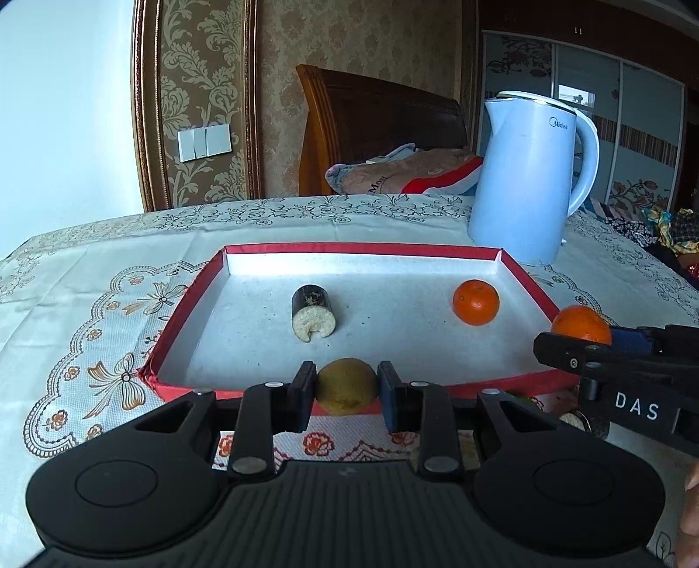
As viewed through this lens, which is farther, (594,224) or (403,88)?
(403,88)

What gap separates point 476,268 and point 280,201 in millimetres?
380

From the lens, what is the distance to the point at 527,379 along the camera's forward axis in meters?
0.190

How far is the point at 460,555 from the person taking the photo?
0.036 meters

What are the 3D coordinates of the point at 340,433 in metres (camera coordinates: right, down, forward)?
(-0.004, 0.090, 0.192)

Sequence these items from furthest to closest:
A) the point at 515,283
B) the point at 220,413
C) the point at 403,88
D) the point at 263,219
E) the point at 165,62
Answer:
the point at 403,88, the point at 165,62, the point at 263,219, the point at 515,283, the point at 220,413

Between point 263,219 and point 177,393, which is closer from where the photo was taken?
point 177,393

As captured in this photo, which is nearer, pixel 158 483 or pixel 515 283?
pixel 158 483

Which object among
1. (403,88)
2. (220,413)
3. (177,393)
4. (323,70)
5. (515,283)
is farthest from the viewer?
(403,88)

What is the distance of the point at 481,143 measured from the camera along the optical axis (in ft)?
10.660

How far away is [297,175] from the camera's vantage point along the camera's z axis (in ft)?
4.098

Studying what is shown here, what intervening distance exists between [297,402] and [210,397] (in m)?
0.030

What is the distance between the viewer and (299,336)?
0.260m

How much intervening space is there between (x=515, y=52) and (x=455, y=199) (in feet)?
11.164

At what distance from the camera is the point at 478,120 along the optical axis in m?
3.019

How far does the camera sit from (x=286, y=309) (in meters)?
0.300

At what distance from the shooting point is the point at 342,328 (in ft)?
0.921

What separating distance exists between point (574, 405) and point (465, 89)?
9.771ft

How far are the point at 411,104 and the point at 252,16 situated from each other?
1.137m

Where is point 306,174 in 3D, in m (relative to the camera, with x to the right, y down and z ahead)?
(-0.152, -0.450, 1.208)

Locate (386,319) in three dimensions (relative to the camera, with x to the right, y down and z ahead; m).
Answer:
(0.036, 0.026, 0.291)

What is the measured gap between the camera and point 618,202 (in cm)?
244.7

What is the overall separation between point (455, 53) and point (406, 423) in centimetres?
298.1
